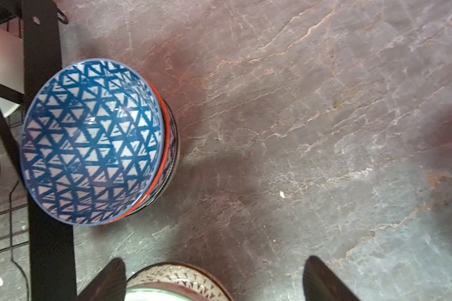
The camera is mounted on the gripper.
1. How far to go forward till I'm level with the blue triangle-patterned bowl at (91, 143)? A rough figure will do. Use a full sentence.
Along the tool axis, the blue triangle-patterned bowl at (91, 143) sits beyond the tool tip by 5 in.
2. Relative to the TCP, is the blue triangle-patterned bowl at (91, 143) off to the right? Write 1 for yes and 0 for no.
0
